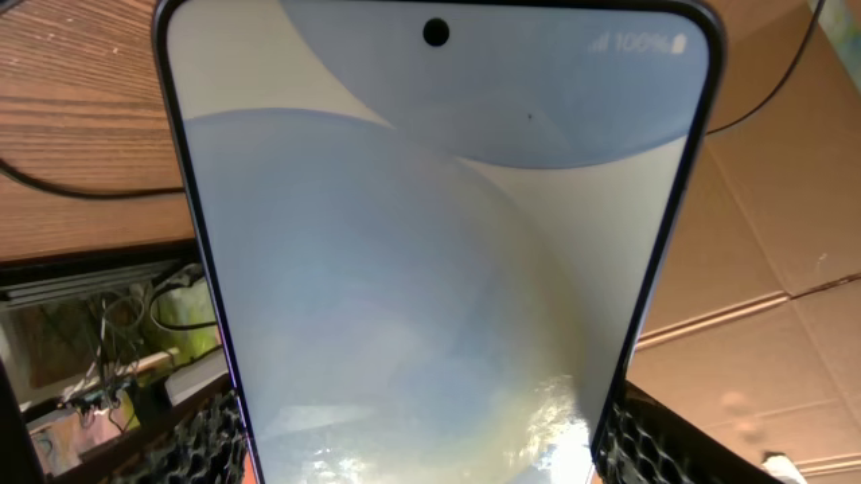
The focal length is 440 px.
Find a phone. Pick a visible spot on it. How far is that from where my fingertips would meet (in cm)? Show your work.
Where the fingertips would meet: pixel (427, 397), depth ≈ 9.5 cm
Phone: pixel (431, 269), depth ≈ 7.2 cm
Ahead = object depth − fingertip depth = 7.2 − 9.5 = -2.3 cm
Right of the fingertips ≈ 0.1 cm
Down from the fingertips ≈ -2.9 cm
Straight-line distance = √(ahead² + right² + down²) = √((-2.3)² + 0.1² + (-2.9)²) = 3.7 cm
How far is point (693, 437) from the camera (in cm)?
6.7
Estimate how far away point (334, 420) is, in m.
0.09
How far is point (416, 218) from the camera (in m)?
0.07
